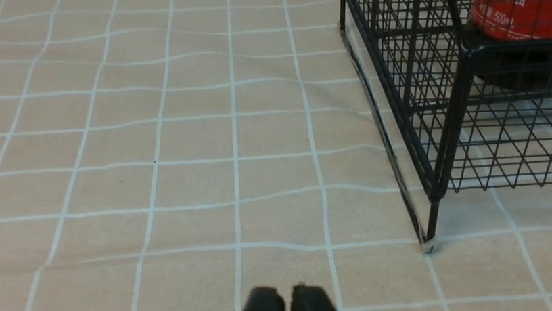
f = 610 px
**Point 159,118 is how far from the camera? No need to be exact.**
16 inches

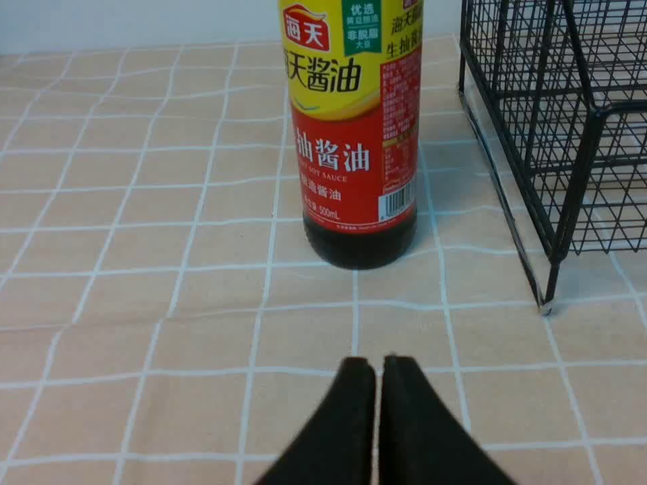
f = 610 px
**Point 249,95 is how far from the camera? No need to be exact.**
19 inches

